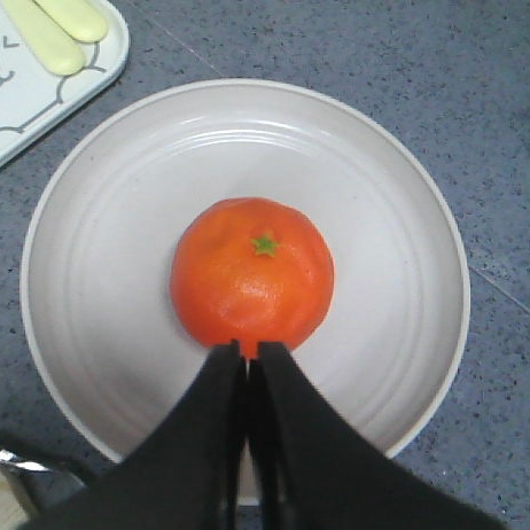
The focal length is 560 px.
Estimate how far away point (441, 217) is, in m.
0.275
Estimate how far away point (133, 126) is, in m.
0.279
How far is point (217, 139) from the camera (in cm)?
29.8
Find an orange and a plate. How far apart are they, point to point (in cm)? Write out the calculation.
Orange: pixel (252, 263), depth: about 21.8 cm
Plate: pixel (199, 143), depth: about 29.6 cm
Difference across the image: about 6.7 cm
Depth difference = 29.6 - 21.8 = 7.8 cm
Straight-line distance = sqrt(difference across the image^2 + depth difference^2) = sqrt(6.7^2 + 7.8^2) = 10.3 cm
